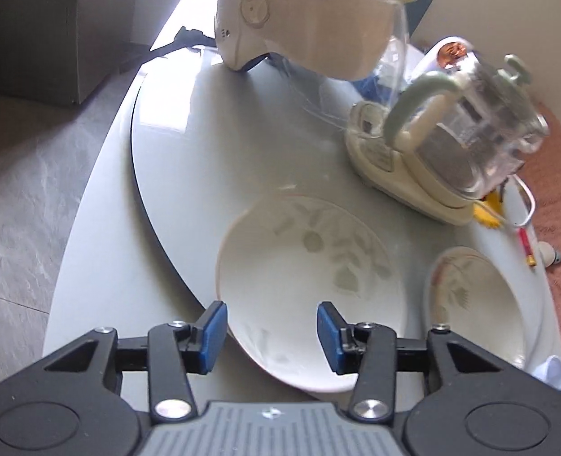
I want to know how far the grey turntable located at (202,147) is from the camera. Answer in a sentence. The camera sees the grey turntable located at (202,147) at a depth of 37.1 centimetres.
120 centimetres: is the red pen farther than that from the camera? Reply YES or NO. NO.
